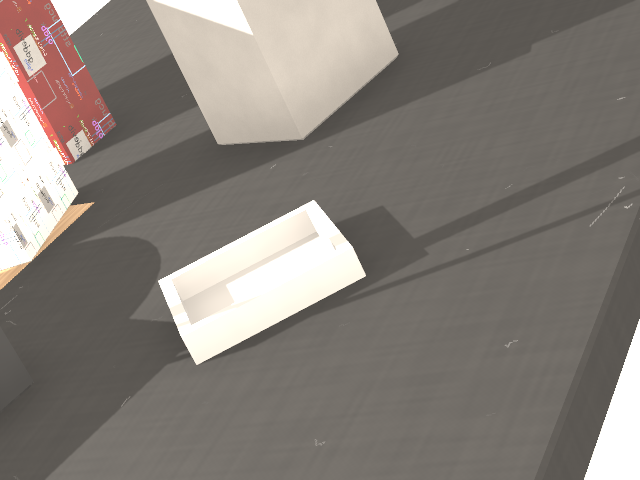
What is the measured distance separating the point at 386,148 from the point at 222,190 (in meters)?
0.116

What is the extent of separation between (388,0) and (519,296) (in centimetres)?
51.7

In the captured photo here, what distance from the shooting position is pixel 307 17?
3.005ft

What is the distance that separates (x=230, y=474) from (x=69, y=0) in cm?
408.7

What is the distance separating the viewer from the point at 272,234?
771 mm

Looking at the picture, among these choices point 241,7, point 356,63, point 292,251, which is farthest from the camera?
point 356,63

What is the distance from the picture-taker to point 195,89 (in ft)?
3.122

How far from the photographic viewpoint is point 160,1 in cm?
92.0

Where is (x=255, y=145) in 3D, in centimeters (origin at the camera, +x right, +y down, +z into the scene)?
(-4.3, -6.3, 94.5)

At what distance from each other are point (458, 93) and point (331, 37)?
10.5 centimetres

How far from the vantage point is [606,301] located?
601mm

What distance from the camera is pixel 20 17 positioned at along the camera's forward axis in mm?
1047

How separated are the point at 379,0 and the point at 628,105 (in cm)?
39.2

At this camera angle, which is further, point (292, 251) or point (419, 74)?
point (419, 74)

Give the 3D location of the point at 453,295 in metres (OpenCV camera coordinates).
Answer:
(0.062, 0.026, 0.658)

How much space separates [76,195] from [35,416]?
0.992 ft

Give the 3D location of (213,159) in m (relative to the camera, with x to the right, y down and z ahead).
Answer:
(-0.071, -0.054, 0.955)

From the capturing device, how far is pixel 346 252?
0.706m

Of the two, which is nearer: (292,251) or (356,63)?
(292,251)

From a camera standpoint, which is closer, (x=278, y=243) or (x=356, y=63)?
(x=278, y=243)

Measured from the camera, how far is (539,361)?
0.581m

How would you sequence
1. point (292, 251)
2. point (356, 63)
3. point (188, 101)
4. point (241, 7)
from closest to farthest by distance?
point (292, 251) → point (241, 7) → point (356, 63) → point (188, 101)

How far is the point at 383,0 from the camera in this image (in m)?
1.109
